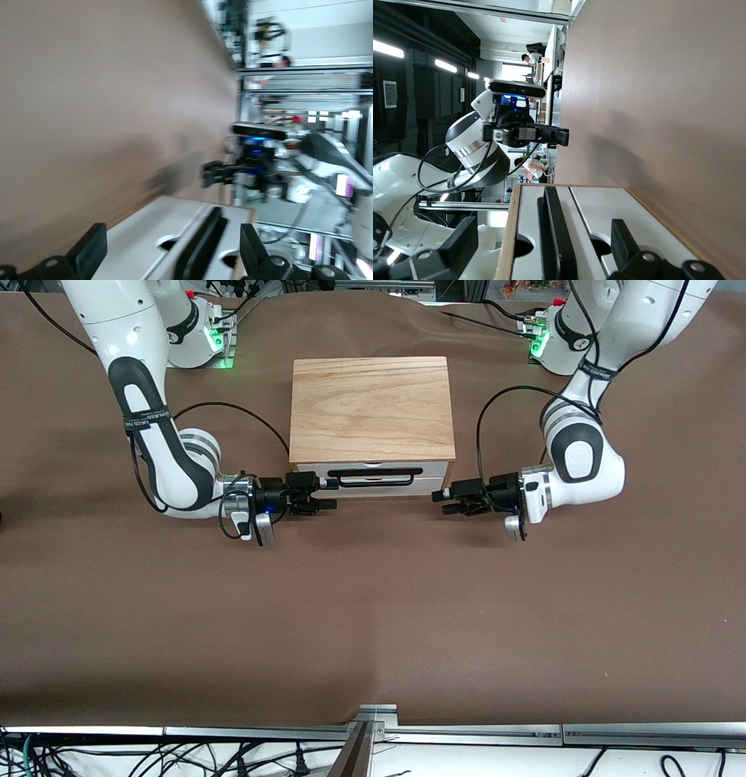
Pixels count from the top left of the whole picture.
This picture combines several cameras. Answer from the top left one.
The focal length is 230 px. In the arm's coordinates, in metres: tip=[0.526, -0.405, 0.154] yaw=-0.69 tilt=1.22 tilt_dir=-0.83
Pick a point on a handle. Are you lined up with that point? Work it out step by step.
Handle: at (200, 245)
Spot straight below the gripper: (23, 196)
Error right in the image ≈ 0.088 m
Error up in the image ≈ -0.080 m
Image right, in the arm's axes = (cos(yaw), sin(yaw)) = (cos(-0.69), sin(-0.69)) = (0.771, -0.637)
Image up, in the arm's axes = (-sin(yaw), cos(yaw)) = (0.637, 0.771)
Move = error right × image right + error up × image up = 0.088 × (0.771, -0.637) + (-0.080) × (0.637, 0.771) = (0.017, -0.118) m
Goal = tip + move = (0.526, -0.405) + (0.017, -0.118) = (0.543, -0.523) m
Distance to move = √(0.017² + (-0.118)²) = 0.119 m
Lined up (within 0.02 m)? 0.119 ≥ 0.02, so no
